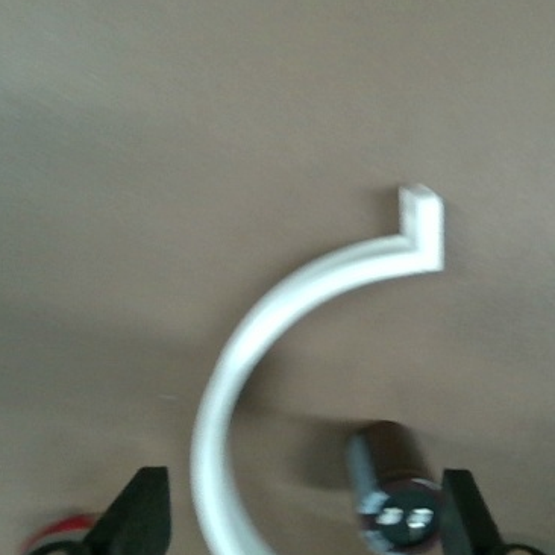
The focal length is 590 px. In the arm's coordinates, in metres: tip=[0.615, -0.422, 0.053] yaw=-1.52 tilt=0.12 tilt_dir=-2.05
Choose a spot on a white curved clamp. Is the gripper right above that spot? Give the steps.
White curved clamp: at (213, 432)
Going straight down, the gripper lands at: (298, 429)
Gap right in the image ≈ -0.030 m
Gap up in the image ≈ 0.011 m
Image right, in the arm's axes = (cos(yaw), sin(yaw)) = (cos(-1.52), sin(-1.52)) = (0.051, -0.999)
Image up, in the arm's axes = (-sin(yaw), cos(yaw)) = (0.999, 0.051)
Move = gap right · image right + gap up · image up = -0.030 · (0.051, -0.999) + 0.011 · (0.999, 0.051) = (0.009, 0.031) m
Goal = tip + move = (0.615, -0.422) + (0.009, 0.031) = (0.624, -0.391) m
Length of the move = √(0.009² + 0.031²) = 0.032 m
Lined up (within 0.02 m)? 0.032 ≥ 0.02, so no
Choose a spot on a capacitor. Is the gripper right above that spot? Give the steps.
Capacitor: at (393, 492)
Going straight down, the gripper lands at: (298, 429)
Gap right in the image ≈ 0.028 m
Gap up in the image ≈ -0.004 m
Image right, in the arm's axes = (cos(yaw), sin(yaw)) = (cos(-1.52), sin(-1.52)) = (0.051, -0.999)
Image up, in the arm's axes = (-sin(yaw), cos(yaw)) = (0.999, 0.051)
Move = gap right · image right + gap up · image up = 0.028 · (0.051, -0.999) + (-0.004) · (0.999, 0.051) = (-0.003, -0.028) m
Goal = tip + move = (0.615, -0.422) + (-0.003, -0.028) = (0.612, -0.450) m
Length of the move = √((-0.003)² + (-0.028)²) = 0.028 m
Lined up (within 0.02 m)? 0.028 ≥ 0.02, so no
